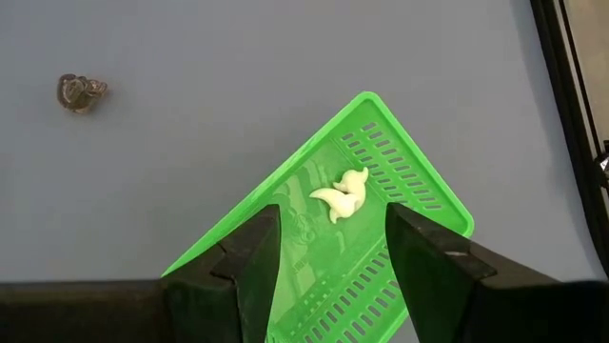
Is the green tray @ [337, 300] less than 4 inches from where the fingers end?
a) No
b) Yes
a) No
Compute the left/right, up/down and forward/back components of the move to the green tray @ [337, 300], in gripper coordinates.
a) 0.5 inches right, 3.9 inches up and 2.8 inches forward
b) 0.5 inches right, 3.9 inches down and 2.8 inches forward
b) 0.5 inches right, 3.9 inches down and 2.8 inches forward
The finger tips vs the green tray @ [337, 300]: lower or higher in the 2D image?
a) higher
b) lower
a) higher
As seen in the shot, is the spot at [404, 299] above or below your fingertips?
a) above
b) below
b) below
